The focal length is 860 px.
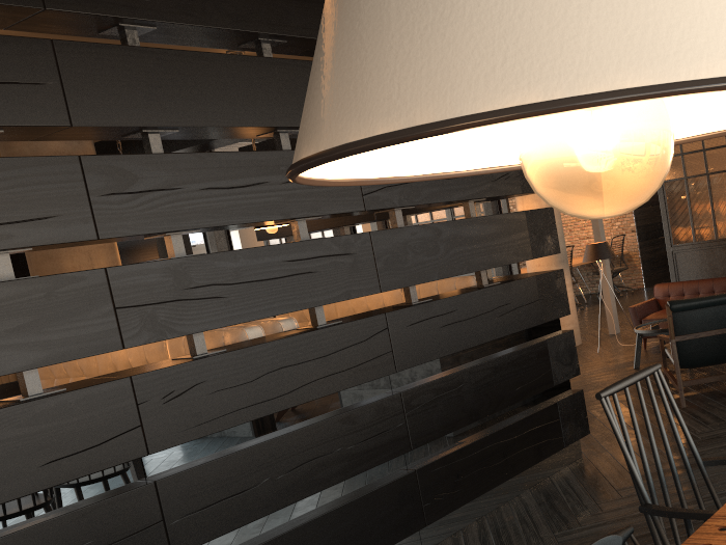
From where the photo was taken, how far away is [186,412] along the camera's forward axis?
3532 millimetres

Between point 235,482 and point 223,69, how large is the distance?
1.63 meters

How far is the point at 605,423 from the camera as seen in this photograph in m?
5.99

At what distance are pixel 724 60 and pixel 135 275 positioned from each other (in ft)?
10.7

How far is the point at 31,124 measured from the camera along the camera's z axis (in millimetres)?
3307

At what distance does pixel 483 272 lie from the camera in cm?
493

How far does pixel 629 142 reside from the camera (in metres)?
0.48

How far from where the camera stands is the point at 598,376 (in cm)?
778

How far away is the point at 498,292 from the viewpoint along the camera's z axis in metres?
4.80

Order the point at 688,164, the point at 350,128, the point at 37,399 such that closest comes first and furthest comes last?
1. the point at 350,128
2. the point at 37,399
3. the point at 688,164

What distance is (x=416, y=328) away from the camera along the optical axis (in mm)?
4359

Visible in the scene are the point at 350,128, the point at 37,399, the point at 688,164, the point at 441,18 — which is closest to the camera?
the point at 441,18

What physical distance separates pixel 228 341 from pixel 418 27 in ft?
12.6

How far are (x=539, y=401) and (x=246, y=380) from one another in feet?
6.55

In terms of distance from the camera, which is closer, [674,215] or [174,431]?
[174,431]

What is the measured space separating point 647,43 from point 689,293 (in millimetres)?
8929

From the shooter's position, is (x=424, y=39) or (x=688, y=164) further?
(x=688, y=164)

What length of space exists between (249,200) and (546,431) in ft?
7.29

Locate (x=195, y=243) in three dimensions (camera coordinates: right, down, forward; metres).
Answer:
(-2.71, -0.48, 16.55)

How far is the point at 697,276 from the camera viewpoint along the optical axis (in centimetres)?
1042

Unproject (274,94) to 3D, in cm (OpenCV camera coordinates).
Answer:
(-34, -74, 396)

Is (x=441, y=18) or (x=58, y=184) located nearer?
(x=441, y=18)

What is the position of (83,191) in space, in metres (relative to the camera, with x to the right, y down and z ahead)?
(-0.90, -0.27, 3.39)
